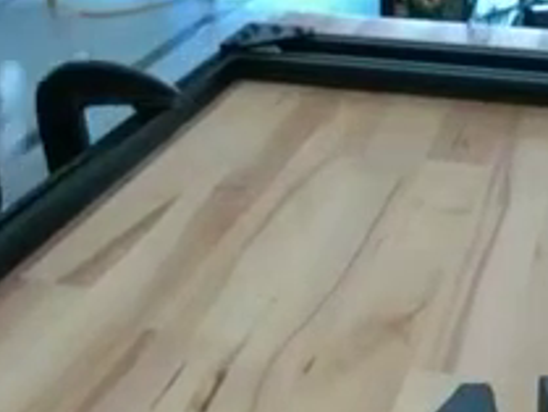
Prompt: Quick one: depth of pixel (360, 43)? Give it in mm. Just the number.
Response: 726

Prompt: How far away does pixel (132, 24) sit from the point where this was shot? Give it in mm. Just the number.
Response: 3502

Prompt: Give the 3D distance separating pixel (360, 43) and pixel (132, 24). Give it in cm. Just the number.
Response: 289.4

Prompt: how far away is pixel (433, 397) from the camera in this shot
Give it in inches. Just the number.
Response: 14.4

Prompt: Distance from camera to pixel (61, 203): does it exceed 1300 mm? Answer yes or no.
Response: no

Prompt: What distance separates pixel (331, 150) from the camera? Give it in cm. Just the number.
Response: 59.2

